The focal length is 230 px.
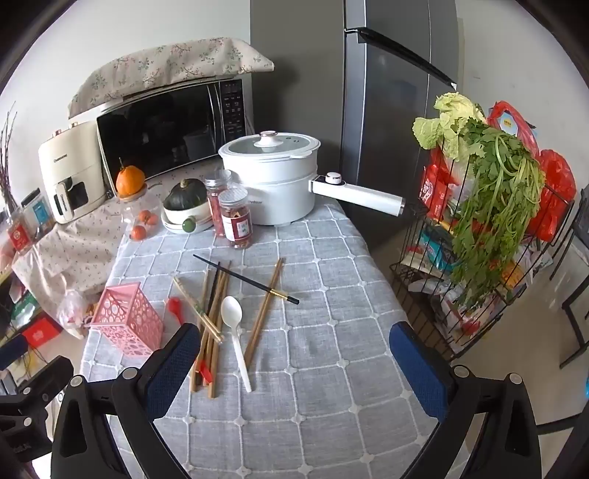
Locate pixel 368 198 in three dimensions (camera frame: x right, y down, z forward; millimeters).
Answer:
(148, -124, 437)

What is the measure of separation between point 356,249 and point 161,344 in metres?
0.412

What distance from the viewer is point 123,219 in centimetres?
45.1

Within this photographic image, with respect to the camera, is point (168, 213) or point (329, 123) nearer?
point (168, 213)

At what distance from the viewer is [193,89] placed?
452 millimetres

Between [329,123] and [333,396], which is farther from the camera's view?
[329,123]

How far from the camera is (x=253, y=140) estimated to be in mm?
512

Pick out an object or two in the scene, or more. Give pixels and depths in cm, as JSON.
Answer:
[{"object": "white plastic spoon", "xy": [235, 332], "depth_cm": 32.5}, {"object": "red spoon", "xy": [175, 308], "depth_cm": 34.7}, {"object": "pink openwork utensil basket", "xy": [127, 319], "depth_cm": 22.4}, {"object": "black chopstick", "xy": [244, 279], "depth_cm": 39.6}]

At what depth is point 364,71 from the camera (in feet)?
1.308

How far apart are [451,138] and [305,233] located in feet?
1.173

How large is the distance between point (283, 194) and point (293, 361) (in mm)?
326

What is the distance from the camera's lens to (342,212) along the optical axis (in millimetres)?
588

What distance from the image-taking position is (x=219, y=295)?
0.379 metres

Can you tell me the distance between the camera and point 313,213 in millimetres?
562

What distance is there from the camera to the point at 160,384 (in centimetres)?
6.3

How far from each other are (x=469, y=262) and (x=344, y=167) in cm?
48.0

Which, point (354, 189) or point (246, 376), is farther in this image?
point (354, 189)

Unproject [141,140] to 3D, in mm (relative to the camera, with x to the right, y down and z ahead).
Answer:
(-425, -326, 451)
